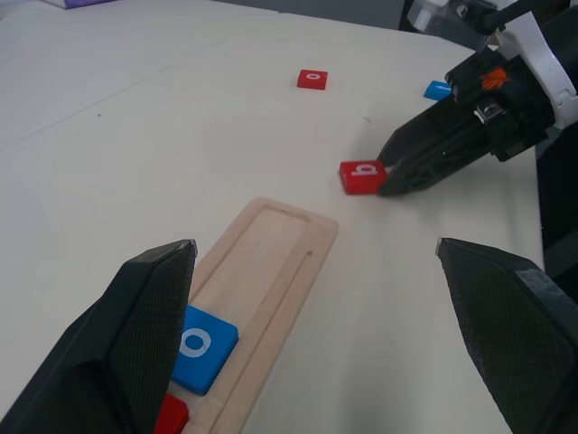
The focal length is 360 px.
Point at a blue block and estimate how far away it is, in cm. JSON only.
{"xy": [209, 338], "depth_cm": 15.6}
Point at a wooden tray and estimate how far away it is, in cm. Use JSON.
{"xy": [254, 280], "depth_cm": 18.7}
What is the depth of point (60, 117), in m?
0.308
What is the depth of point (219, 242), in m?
0.204
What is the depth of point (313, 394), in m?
0.150
